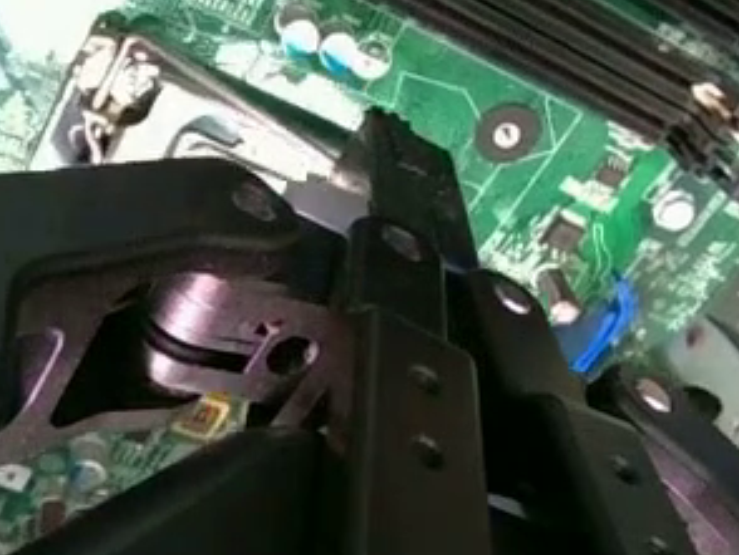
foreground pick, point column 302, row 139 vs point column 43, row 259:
point column 43, row 259
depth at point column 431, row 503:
8.0 cm
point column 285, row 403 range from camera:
12.1 cm
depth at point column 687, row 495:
11.4 cm
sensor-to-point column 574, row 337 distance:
20.0 cm
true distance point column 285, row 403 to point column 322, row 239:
2.1 cm
